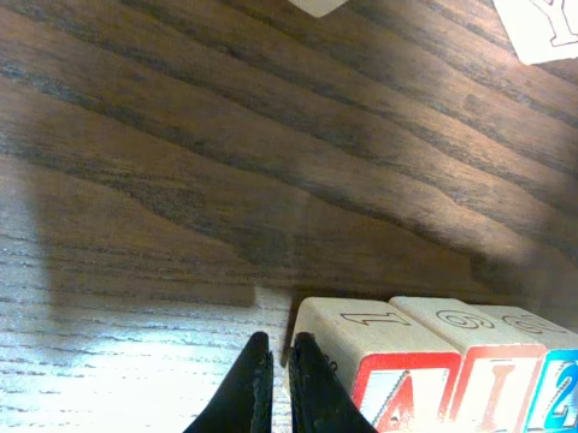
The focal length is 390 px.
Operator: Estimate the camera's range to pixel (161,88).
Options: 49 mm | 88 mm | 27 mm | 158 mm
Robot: 88 mm
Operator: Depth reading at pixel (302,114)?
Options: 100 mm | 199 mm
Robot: 100 mm
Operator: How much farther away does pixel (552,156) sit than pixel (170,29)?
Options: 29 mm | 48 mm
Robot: 48 mm
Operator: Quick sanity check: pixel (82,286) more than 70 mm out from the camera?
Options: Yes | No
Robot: Yes
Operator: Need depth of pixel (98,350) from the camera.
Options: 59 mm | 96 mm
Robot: 96 mm
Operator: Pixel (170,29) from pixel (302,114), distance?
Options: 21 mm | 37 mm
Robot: 37 mm
